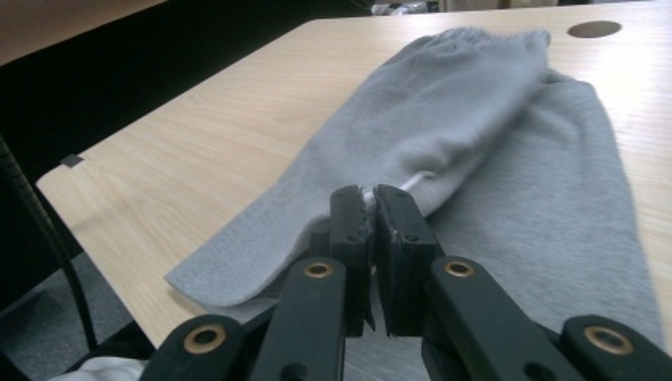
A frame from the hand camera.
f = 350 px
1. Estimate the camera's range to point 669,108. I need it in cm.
approximately 26.5 centimeters
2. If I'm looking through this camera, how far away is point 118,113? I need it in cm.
approximately 95.1 centimeters
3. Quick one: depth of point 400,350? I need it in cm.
approximately 18.7 centimeters
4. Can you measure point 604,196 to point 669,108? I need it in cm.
approximately 11.5 centimeters
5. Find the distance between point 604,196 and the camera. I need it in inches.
approximately 8.8 inches
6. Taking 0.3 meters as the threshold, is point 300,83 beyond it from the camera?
yes
